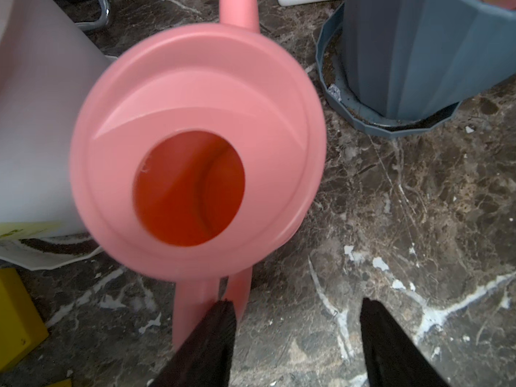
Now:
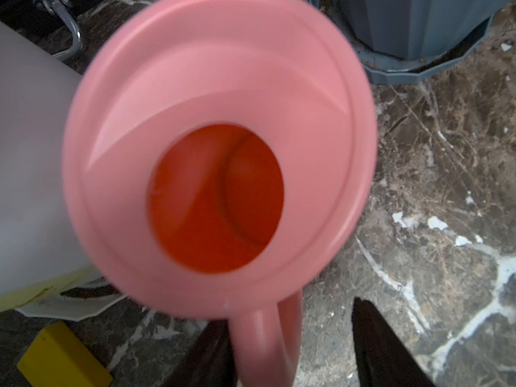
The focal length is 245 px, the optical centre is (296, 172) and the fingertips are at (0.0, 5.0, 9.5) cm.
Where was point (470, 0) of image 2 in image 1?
[437, 84]
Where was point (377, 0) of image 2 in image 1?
[365, 65]
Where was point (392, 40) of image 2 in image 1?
[375, 98]
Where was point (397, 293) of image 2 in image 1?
[332, 317]
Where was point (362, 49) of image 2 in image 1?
[352, 98]
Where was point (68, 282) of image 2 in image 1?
[37, 230]
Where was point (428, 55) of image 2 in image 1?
[404, 118]
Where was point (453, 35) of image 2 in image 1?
[424, 108]
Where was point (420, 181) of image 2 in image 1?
[374, 223]
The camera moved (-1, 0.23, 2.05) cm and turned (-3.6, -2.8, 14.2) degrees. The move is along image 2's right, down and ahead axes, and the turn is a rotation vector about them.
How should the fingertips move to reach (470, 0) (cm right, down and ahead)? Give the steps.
Same point in image 1: (437, 84)
Lens distortion: small
With the camera's turn undone = (437, 84) rotated by (3.6, 2.8, -14.2) degrees = (428, 28)
Shift in x = 428 − 470 = -42 px
Pixels from centre = 428 − 296 = 132 px
Depth = (focal length × move right − pixels from centre × move ahead) ÷ shift = (245 × (-1) − 132 × 2.05) ÷ (-42) = (-245 − 270.6) ÷ (-42) = -515.6 ÷ (-42) = 12.3 cm
Right of the camera ≈ 8.8 cm
Down from the camera ≈ -8.1 cm
From the fingertips = (right, down, depth) − fingertips = (8.8, -8.1, 12.3) − (0.0, 5.0, 9.5) = (8.8, -13.1, 2.8) cm
Would the fingertips close on that exact spot? no
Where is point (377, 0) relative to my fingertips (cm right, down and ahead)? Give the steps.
Same point in image 1: (365, 65)
Lens distortion: small, but non-square pixels can throw off triangulation
Estimated depth ≈ 13.3 cm
Right of the camera ≈ 4.4 cm
Down from the camera ≈ -8.8 cm
From the fingertips = (right, down, depth) − fingertips = (4.4, -8.8, 13.3) − (0.0, 5.0, 9.5) = (4.4, -13.8, 3.8) cm
Would the fingertips close on that exact spot? no
